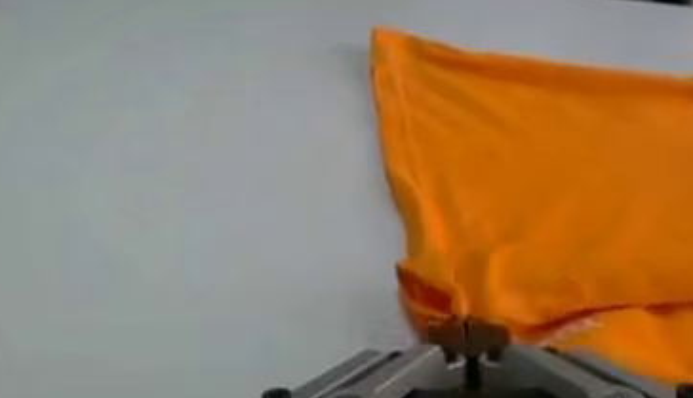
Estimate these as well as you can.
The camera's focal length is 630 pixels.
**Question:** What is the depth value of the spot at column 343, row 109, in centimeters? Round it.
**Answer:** Maybe 40 cm.

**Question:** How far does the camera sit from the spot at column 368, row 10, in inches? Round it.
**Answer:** Estimated at 22 in.

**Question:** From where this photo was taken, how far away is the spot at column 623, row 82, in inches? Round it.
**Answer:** Around 17 in.

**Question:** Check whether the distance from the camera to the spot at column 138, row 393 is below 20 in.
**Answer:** yes

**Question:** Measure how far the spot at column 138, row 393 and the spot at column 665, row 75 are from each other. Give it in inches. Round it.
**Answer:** 18 in

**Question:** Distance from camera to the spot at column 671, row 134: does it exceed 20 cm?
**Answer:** yes

